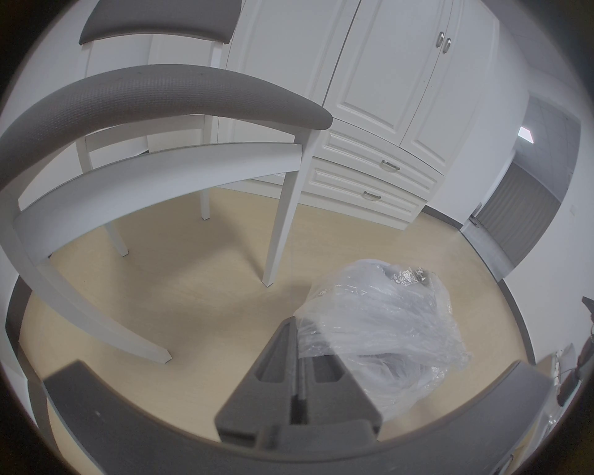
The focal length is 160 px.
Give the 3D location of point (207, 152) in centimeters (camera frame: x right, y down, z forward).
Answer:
(-7.5, -7.1, 11.4)

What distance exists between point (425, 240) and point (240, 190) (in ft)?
4.222

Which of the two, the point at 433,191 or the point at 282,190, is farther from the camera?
the point at 433,191

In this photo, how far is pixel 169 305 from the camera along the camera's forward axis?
327 mm

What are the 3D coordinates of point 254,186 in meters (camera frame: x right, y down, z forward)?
(-0.213, -0.256, 0.772)

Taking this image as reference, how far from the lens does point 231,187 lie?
77.0 cm

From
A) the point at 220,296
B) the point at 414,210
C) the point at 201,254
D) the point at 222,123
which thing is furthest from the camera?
the point at 414,210

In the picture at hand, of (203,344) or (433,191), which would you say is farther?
(433,191)

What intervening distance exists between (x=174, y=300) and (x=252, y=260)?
0.859 feet

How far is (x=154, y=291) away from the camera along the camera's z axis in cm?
33.4

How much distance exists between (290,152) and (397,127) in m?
0.686

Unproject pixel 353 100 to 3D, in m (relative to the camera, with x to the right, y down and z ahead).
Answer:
(0.224, -0.539, 0.492)

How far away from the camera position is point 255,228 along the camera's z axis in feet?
2.031

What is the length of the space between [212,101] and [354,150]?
0.703 metres

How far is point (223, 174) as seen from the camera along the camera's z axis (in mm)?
138

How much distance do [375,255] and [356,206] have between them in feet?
0.993

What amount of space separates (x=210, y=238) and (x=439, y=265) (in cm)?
127.5

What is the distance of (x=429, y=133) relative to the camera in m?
0.542

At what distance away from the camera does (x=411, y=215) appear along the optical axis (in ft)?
2.900

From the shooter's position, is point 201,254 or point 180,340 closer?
point 180,340

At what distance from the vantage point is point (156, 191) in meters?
0.092

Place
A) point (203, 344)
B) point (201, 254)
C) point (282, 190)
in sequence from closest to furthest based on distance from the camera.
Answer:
point (282, 190) → point (203, 344) → point (201, 254)

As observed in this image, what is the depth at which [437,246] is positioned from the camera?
1.007 meters
